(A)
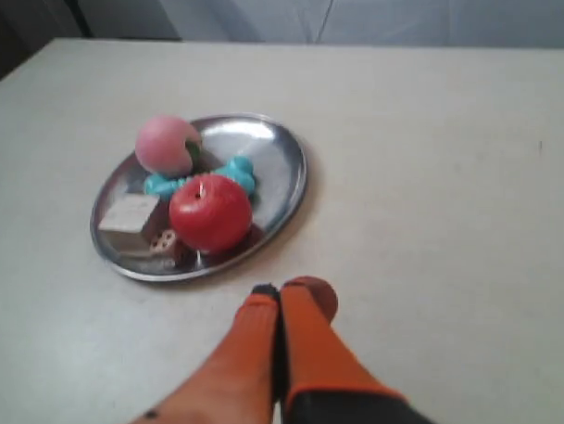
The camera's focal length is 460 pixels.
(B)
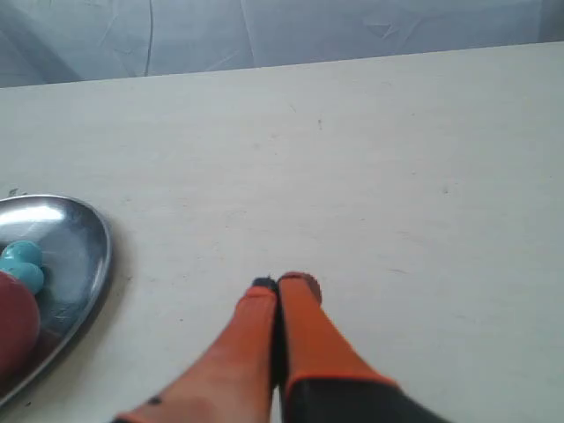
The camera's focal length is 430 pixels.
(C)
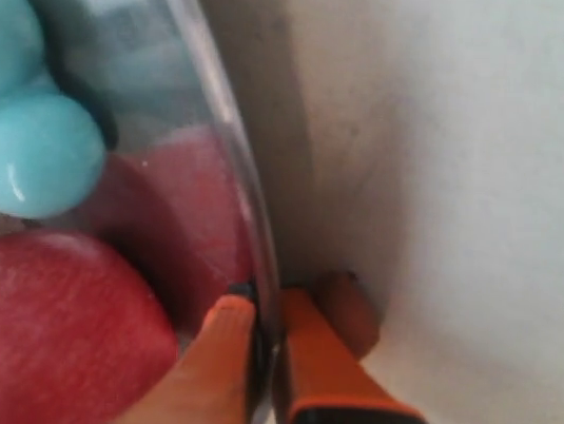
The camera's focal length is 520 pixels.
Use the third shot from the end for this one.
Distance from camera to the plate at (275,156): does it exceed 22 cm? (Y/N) Y
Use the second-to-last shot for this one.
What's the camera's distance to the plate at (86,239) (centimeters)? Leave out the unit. 40.3
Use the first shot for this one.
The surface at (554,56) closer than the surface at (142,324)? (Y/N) N
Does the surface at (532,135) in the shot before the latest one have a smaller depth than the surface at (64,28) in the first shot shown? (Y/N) Y
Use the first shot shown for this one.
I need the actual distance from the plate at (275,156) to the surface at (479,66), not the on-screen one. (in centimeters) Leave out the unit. 28.8
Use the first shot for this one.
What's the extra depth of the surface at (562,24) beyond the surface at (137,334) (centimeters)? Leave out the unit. 18.3
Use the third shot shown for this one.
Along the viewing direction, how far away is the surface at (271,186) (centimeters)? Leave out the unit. 12.1
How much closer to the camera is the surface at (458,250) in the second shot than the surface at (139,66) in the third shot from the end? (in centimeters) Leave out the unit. 48.4
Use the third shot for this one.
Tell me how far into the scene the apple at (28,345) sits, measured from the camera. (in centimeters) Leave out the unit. 11.0
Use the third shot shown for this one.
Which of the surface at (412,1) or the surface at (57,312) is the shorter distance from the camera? surface at (412,1)
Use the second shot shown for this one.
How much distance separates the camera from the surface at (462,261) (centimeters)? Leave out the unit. 32.8
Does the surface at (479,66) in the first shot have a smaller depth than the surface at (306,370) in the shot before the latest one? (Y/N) N
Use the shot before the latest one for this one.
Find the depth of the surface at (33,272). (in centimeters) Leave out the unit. 35.7
